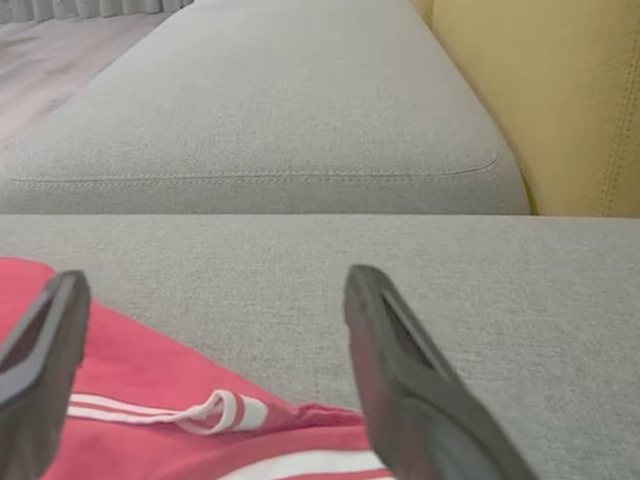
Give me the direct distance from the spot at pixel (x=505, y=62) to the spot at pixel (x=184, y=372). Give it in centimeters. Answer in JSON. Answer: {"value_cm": 65.2}
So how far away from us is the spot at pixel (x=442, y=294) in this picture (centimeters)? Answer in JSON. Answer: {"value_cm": 33.5}
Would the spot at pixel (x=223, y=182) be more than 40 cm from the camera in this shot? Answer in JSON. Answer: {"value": true}
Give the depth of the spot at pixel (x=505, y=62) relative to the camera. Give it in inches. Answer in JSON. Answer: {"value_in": 30.8}
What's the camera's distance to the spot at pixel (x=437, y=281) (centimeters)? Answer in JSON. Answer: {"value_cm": 34.8}
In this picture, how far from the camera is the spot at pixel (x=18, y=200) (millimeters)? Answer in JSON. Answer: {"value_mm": 611}
